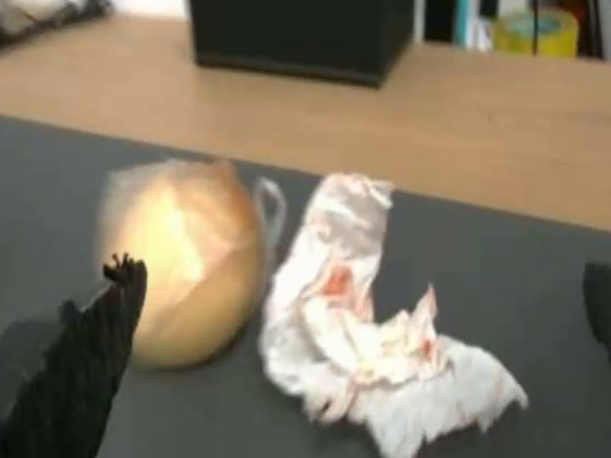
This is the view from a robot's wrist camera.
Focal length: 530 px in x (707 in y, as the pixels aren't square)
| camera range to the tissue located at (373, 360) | 20.9 cm |
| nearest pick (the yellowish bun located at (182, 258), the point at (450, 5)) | the yellowish bun located at (182, 258) |
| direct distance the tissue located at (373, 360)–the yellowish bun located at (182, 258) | 8.4 cm |
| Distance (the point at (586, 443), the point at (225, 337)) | 15.3 cm |
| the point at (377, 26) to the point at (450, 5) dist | 27.3 cm |
